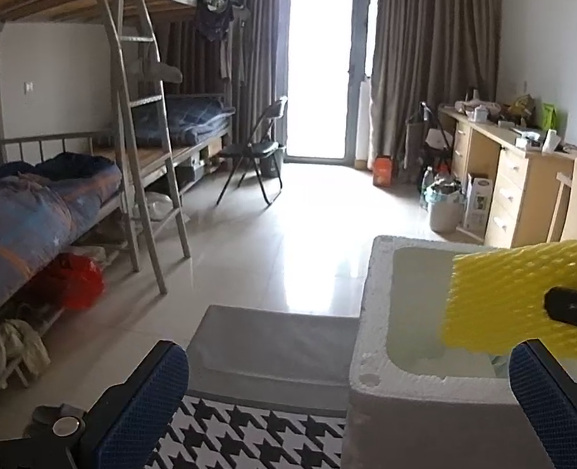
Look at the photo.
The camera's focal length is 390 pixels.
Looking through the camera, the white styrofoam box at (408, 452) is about 0.2 m away.
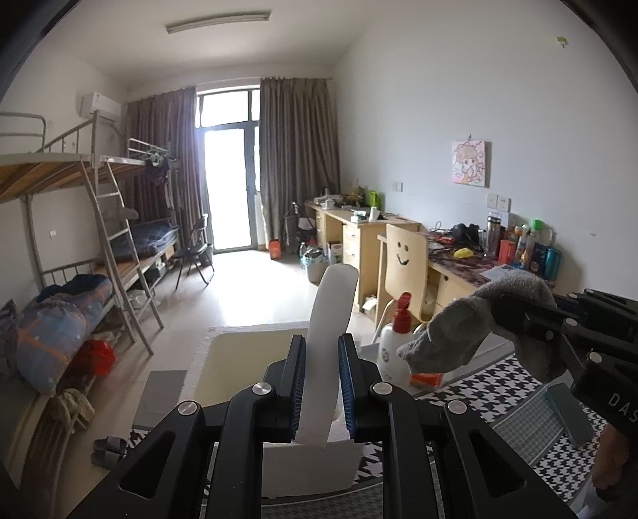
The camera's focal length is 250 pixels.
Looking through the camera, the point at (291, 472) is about 0.2 m away.
